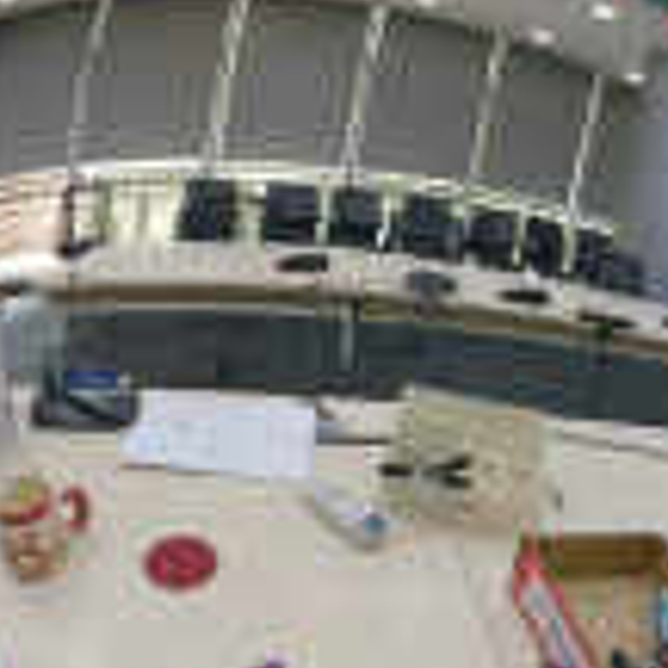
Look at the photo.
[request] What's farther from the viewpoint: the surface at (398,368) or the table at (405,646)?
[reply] surface at (398,368)
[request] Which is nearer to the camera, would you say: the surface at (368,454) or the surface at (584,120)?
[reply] surface at (368,454)
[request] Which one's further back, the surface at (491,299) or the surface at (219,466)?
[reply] surface at (491,299)
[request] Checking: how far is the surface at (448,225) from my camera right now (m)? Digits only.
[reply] 5.25
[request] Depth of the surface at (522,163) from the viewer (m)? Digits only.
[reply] 5.72
